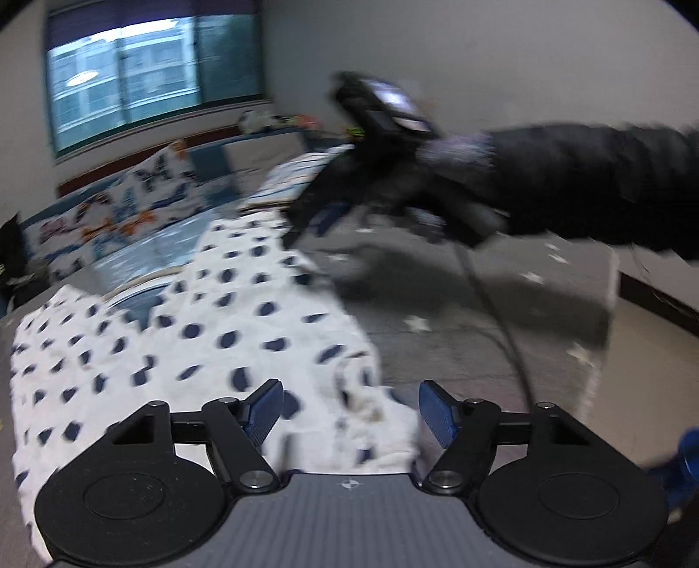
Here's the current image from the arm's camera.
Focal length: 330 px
The estimated depth of the point at column 509, row 332 from the camera is 24.9 centimetres.
The estimated depth of the point at column 389, row 287 from the camera is 31.0 centimetres.
The estimated depth of the point at column 224, row 82 from the camera is 226.6 centimetres.
The estimated depth of the point at column 468, row 358 from the camera is 22.8 centimetres.
The estimated depth of the point at column 251, row 376 from the camera is 22.3 centimetres.
The estimated depth of the point at column 327, row 168 from the camera is 24.6 centimetres.
